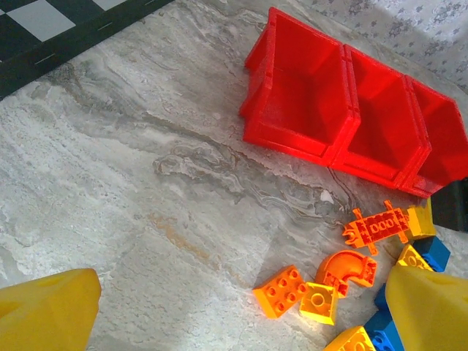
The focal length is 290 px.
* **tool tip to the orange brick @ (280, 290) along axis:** 13.8 cm
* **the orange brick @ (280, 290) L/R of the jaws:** right
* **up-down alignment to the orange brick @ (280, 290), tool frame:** down: 15.3 cm
